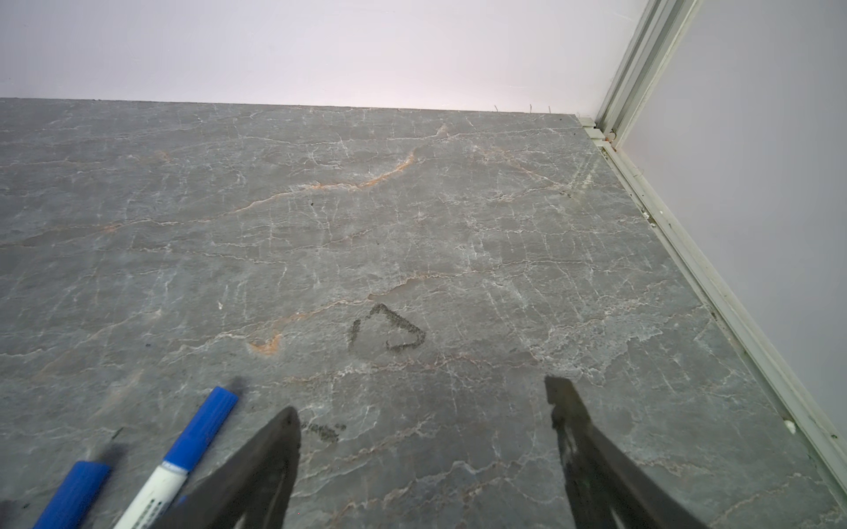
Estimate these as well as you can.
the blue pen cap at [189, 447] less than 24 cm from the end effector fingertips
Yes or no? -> yes
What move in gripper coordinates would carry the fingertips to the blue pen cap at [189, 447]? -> 11.4 cm left, 5.4 cm down, 2.8 cm forward
